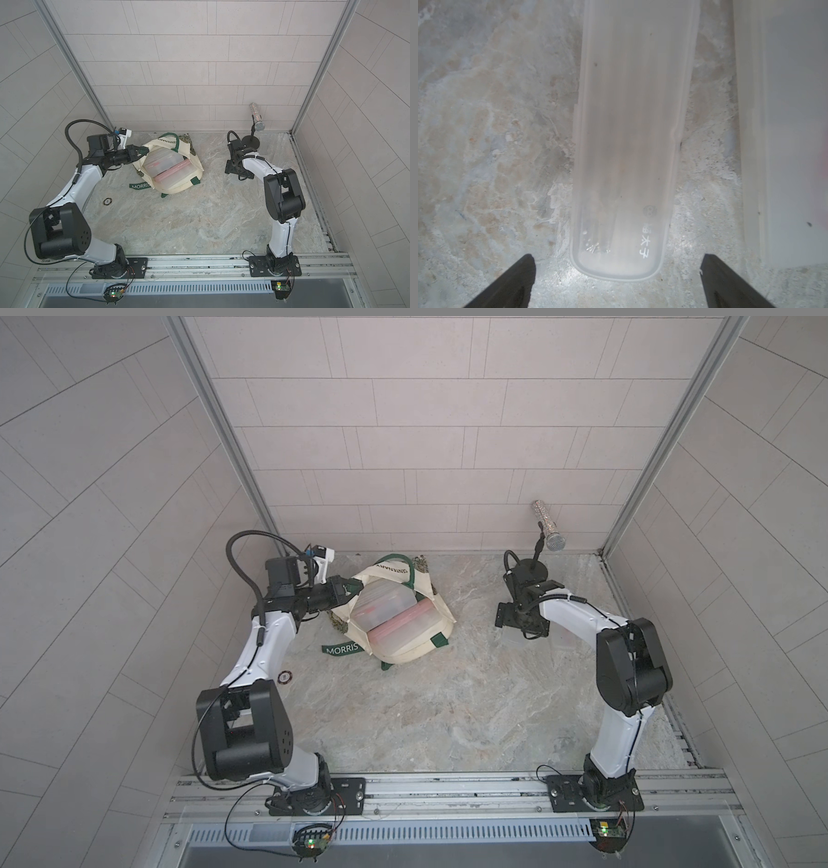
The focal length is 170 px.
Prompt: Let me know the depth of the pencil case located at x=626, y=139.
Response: Around 140 mm

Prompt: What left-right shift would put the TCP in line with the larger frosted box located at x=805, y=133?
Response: Right: 133 mm

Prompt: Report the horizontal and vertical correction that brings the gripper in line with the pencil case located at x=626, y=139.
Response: Right: 6 mm, then up: 40 mm

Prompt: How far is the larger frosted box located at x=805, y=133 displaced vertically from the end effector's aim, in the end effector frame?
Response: Up: 49 mm

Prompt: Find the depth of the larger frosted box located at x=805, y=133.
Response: Around 123 mm

